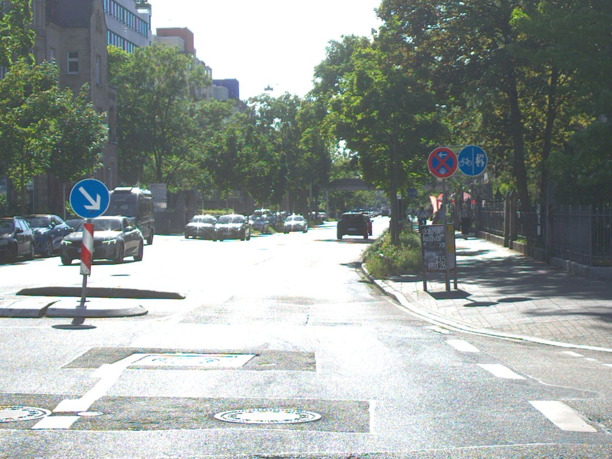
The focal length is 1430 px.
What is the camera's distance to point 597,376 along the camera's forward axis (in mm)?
13165

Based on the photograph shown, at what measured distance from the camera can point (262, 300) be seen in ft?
82.8

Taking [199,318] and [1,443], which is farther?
[199,318]

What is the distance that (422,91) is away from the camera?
39.2 metres

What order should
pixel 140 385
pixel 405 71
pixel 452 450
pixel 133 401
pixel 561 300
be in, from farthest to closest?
pixel 405 71 > pixel 561 300 > pixel 140 385 > pixel 133 401 > pixel 452 450

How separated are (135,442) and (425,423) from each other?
2.24m

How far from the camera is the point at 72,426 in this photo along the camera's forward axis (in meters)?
10.0

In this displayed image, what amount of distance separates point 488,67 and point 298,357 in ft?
95.9

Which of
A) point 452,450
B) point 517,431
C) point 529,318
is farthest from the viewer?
point 529,318

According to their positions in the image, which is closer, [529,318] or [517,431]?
[517,431]

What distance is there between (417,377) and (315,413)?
243cm

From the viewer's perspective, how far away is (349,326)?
1957cm

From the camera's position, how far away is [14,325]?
18.4 m

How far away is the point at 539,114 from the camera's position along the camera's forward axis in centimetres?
4661

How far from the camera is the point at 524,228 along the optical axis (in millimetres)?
47384

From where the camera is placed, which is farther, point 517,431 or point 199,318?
point 199,318

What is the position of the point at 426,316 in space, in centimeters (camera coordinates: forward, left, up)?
(2186, -184, -132)

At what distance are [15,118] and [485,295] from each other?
99.9 feet

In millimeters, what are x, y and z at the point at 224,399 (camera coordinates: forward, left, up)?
(11502, 651, -1357)

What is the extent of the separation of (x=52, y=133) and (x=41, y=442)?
145 feet

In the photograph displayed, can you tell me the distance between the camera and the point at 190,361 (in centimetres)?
1449

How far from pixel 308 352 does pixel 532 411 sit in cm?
489

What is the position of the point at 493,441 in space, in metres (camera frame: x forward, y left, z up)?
(9.43, -1.24, -1.39)
